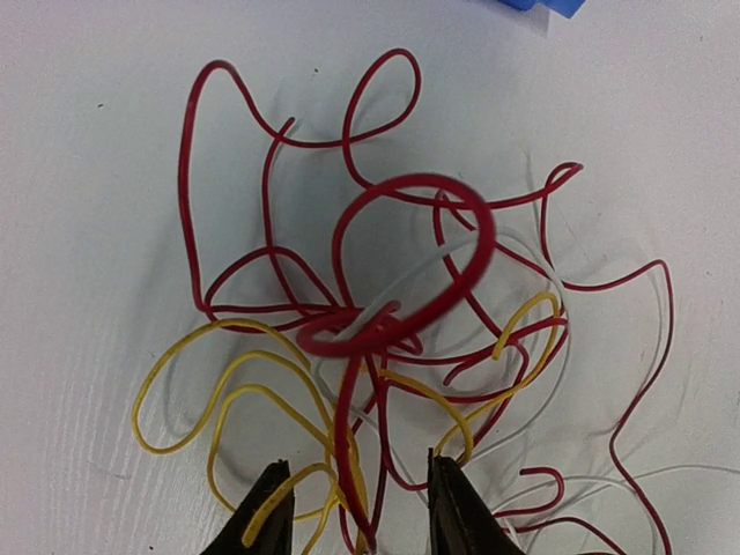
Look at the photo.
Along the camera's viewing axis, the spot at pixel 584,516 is 12.8 cm out.
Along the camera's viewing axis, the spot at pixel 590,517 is 12.8 cm out.
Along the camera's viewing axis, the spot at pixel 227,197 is 12.5 cm out.
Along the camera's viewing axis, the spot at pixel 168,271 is 11.9 cm out.
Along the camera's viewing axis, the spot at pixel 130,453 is 10.9 cm out.
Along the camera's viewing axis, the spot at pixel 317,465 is 11.8 cm out.
